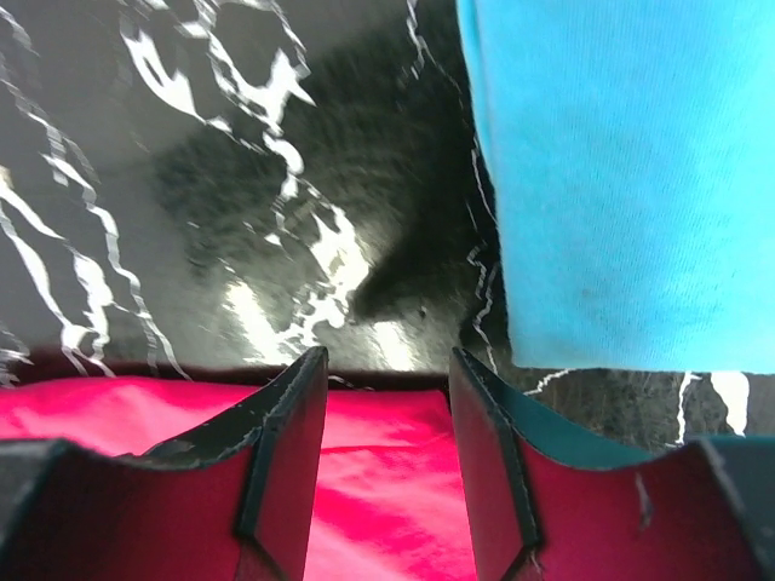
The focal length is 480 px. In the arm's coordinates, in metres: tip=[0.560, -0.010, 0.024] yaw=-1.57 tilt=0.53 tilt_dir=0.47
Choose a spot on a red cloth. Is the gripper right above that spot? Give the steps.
Red cloth: pixel (389, 519)
Spot straight below the gripper: (396, 339)
Offset right in the picture ≈ -0.003 m
Offset up in the picture ≈ -0.080 m
Picture right, in the arm's axes = (cos(yaw), sin(yaw)) = (cos(-1.57), sin(-1.57)) = (0.001, -1.000)
Picture up, in the arm's axes = (-sin(yaw), cos(yaw)) = (1.000, 0.001)
Move = offset right × picture right + offset up × picture up = -0.003 × (0.001, -1.000) + (-0.080) × (1.000, 0.001) = (-0.080, 0.003) m
Target = tip + move = (0.560, -0.010) + (-0.080, 0.003) = (0.480, -0.007) m
Distance to move = √((-0.080)² + 0.003²) = 0.080 m
Lined up (within 0.02 m)? 0.080 ≥ 0.02, so no
